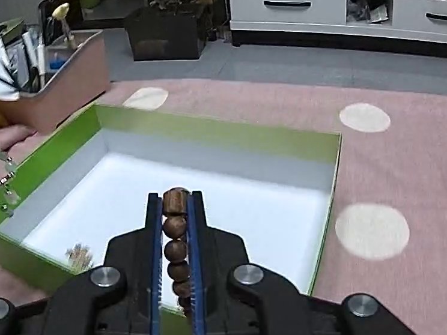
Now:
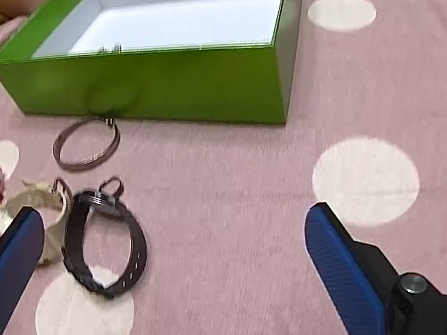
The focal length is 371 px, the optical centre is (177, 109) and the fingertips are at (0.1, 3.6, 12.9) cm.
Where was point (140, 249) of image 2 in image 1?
out of view
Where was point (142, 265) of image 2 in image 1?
out of view
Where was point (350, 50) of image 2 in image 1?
[373, 288]
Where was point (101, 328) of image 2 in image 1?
out of view
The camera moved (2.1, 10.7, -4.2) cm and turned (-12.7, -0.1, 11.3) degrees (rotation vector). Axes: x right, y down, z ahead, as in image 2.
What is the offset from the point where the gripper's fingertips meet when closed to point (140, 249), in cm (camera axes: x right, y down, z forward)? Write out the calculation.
Match in image 1: out of view, so can't triangulate
Depth by eye: about 21.1 cm
Right of the camera: about -2.2 cm
Down from the camera: about 8.4 cm
From the fingertips = (right, down, depth) - fingertips = (-2.2, 8.4, 21.1) - (0.1, 3.6, 12.9) = (-2.3, 4.8, 8.2) cm
Would the fingertips close on that exact spot? no
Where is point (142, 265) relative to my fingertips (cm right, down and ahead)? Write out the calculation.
Match in image 1: out of view, so can't triangulate
Depth by eye: about 20.8 cm
Right of the camera: about -2.1 cm
Down from the camera: about 9.4 cm
From the fingertips = (right, down, depth) - fingertips = (-2.1, 9.4, 20.8) - (0.1, 3.6, 12.9) = (-2.2, 5.8, 7.9) cm
Would the fingertips close on that exact spot? no
